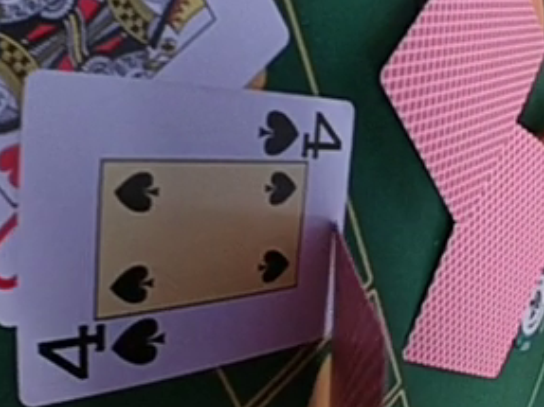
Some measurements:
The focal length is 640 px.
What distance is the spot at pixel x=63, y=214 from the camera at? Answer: 11.3 centimetres, roughly.
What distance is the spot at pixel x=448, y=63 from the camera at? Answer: 17.4 centimetres, roughly.
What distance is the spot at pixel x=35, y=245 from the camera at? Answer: 11.0 centimetres, roughly.
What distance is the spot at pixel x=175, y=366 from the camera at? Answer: 13.7 centimetres, roughly.
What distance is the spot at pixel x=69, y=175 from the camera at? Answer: 11.2 centimetres, roughly.
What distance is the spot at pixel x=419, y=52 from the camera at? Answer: 16.4 centimetres, roughly.
